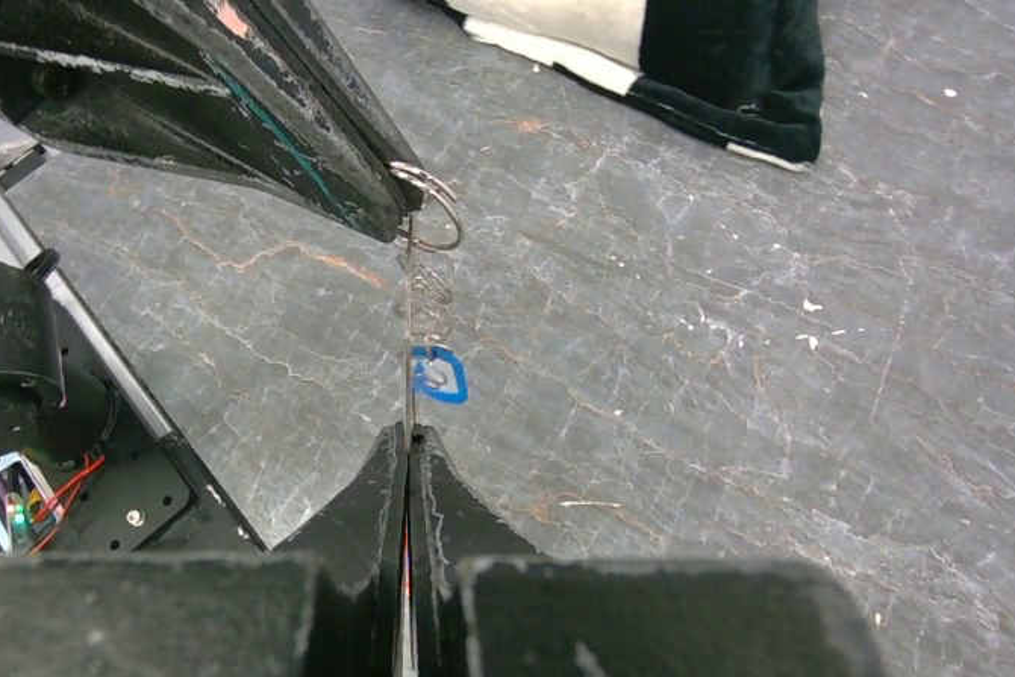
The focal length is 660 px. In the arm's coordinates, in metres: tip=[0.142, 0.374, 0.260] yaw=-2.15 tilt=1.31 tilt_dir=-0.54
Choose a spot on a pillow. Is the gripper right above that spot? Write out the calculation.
Pillow: pixel (711, 64)
Spot straight below the gripper: (470, 569)
Offset right in the image ≈ 0.175 m
Offset up in the image ≈ 0.321 m
Image right, in the arm's axes = (cos(yaw), sin(yaw)) = (cos(-2.15), sin(-2.15)) = (-0.547, -0.837)
Image up, in the arm's axes = (-sin(yaw), cos(yaw)) = (0.837, -0.547)
Move = offset right · image right + offset up · image up = 0.175 · (-0.547, -0.837) + 0.321 · (0.837, -0.547) = (0.173, -0.322) m
Target = tip + move = (0.142, 0.374) + (0.173, -0.322) = (0.315, 0.052) m
Length of the move = √(0.173² + (-0.322)²) = 0.366 m
Lined up (within 0.02 m)? 0.366 ≥ 0.02, so no
